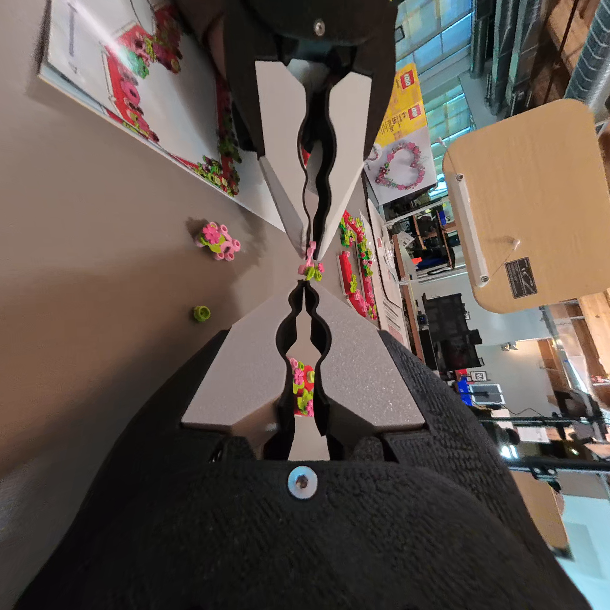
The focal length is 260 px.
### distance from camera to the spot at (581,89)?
About 2823 millimeters from the camera.

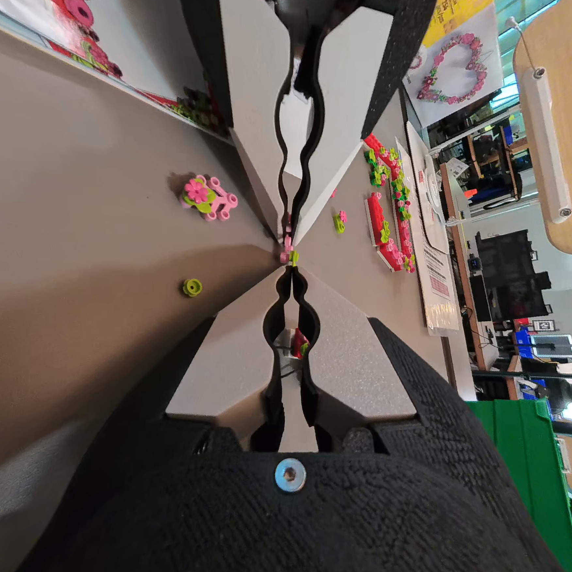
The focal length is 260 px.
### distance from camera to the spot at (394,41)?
About 100 millimeters from the camera.

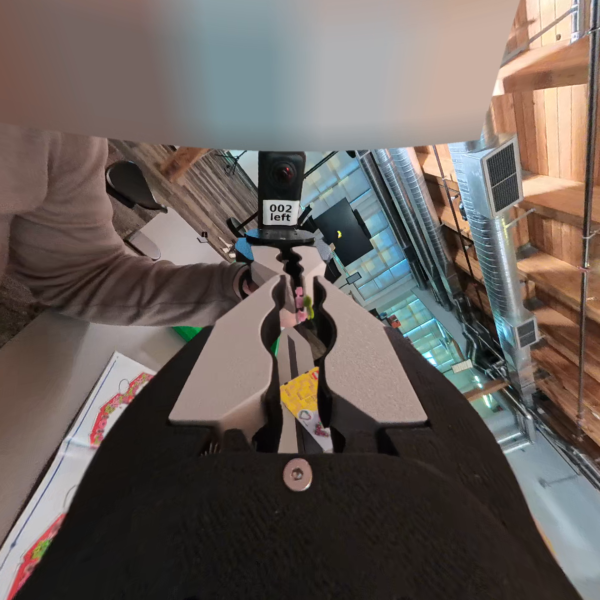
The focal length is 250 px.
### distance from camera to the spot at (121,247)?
About 330 millimeters from the camera.

